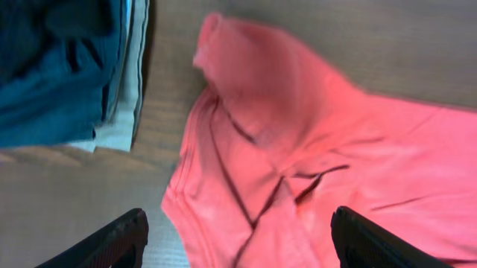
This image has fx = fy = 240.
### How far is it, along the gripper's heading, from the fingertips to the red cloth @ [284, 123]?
Around 15 cm to go.

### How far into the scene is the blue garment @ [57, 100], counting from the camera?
Roughly 19 cm from the viewpoint.

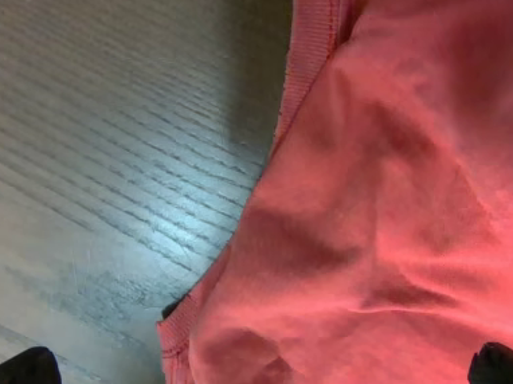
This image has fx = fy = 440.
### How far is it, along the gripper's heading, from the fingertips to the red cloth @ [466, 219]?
Around 7 cm to go.

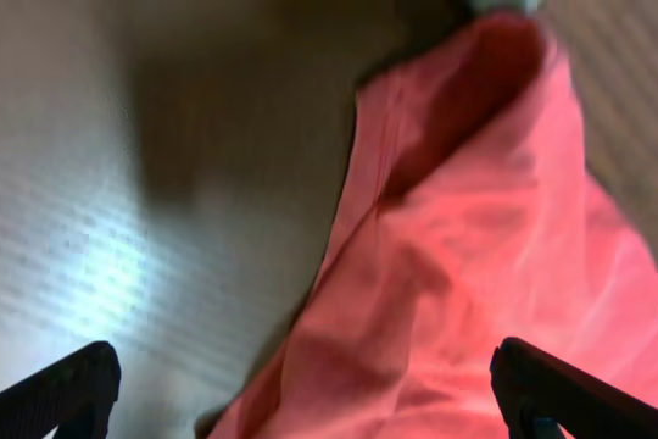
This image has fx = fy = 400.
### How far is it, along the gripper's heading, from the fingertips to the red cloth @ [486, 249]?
Around 8 cm to go.

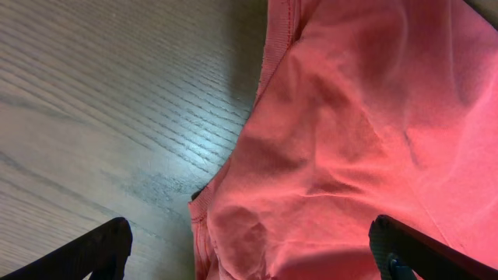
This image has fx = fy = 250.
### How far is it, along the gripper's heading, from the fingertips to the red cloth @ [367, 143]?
Around 8 cm to go.

